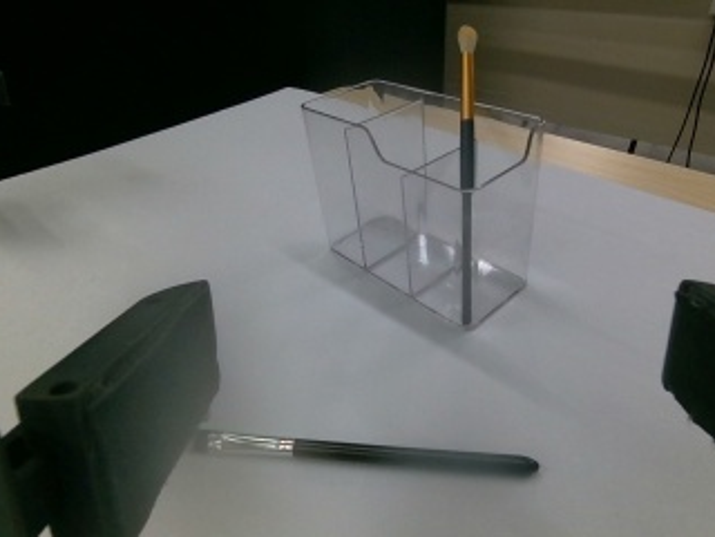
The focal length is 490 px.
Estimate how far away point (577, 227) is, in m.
0.332
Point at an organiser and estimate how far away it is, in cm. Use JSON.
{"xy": [416, 227], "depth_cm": 24.7}
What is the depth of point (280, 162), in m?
0.461
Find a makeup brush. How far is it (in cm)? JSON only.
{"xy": [465, 32], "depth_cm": 25.0}
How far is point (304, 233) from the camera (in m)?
0.355
